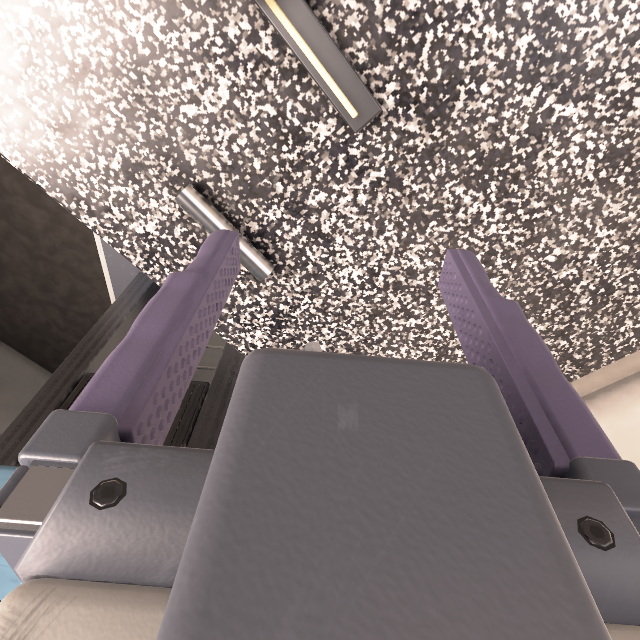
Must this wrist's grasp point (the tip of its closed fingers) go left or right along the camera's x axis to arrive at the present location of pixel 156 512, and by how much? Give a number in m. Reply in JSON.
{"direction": "left", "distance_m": 0.030}

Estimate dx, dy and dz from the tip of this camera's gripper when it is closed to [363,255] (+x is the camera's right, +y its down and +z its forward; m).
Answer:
(0.032, -0.035, 0.217)

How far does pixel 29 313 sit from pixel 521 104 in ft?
5.552

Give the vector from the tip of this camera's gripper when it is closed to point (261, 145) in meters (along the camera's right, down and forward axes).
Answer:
(-0.055, -0.115, 0.166)

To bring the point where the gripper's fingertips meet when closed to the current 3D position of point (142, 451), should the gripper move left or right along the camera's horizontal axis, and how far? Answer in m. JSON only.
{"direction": "left", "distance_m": 0.035}

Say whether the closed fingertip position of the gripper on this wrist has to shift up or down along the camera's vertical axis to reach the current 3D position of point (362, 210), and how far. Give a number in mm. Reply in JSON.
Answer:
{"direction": "up", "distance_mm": 70}

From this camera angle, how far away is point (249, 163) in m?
0.341

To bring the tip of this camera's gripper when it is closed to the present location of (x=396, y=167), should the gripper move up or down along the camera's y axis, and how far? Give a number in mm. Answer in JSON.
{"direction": "up", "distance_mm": 100}

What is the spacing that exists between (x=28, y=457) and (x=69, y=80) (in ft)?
1.134

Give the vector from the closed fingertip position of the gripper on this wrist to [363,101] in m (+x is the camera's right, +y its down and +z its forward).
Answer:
(0.023, -0.135, 0.136)

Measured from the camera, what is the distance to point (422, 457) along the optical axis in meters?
0.039

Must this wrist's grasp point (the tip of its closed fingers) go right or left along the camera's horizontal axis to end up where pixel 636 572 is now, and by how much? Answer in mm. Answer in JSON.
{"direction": "right", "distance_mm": 32}

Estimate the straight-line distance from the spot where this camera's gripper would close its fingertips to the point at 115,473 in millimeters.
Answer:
123

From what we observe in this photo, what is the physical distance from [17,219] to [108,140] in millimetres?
1240

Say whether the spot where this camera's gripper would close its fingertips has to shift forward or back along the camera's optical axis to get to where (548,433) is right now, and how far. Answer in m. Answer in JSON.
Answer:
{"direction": "back", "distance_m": 0.081}

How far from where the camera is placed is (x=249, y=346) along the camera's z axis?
45.0 centimetres

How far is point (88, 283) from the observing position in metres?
1.414

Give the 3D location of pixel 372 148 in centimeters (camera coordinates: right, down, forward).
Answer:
(4.2, -13.7, 33.0)

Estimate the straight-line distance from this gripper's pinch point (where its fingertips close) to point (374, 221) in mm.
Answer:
211

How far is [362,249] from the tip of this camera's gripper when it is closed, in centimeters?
21.9
